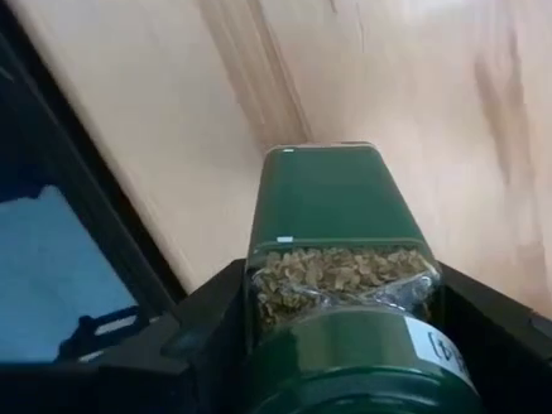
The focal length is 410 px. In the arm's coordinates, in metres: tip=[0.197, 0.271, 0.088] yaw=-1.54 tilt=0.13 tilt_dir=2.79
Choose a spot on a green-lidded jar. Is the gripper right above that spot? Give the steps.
Green-lidded jar: at (331, 255)
Going straight down, the gripper lands at: (334, 156)
Error right in the picture ≈ -0.003 m
Error up in the picture ≈ 0.018 m (as if seen from straight overhead; perspective puts the point's pixel below the landing spot)
Picture right, in the arm's axes = (cos(yaw), sin(yaw)) = (cos(-1.54), sin(-1.54)) = (0.031, -1.000)
Picture up, in the arm's axes = (-sin(yaw), cos(yaw)) = (1.000, 0.031)
Move = error right × picture right + error up × picture up = -0.003 × (0.031, -1.000) + 0.018 × (1.000, 0.031) = (0.018, 0.004) m
New position = tip + move = (0.197, 0.271) + (0.018, 0.004) = (0.215, 0.275) m
Distance to move = √(0.018² + 0.004²) = 0.018 m
Lined up (within 0.02 m)? 0.018 < 0.02, so yes
